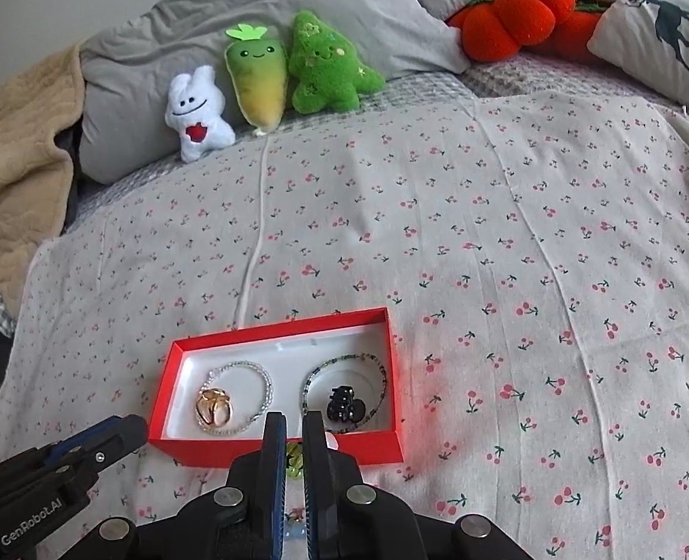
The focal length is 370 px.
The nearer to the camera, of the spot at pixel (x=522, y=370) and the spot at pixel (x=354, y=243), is the spot at pixel (x=522, y=370).
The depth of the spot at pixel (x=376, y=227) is 38.9 centimetres.
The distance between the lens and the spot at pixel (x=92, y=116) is 69.6 centimetres.
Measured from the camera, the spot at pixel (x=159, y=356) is 34.8 centimetres away.
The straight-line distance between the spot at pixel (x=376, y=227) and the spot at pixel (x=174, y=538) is 35.9 centimetres.
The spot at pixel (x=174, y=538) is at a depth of 5.1 centimetres.
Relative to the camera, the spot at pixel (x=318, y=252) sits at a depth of 38.0 centimetres.
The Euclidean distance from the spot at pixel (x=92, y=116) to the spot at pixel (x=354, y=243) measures 78.9 centimetres.
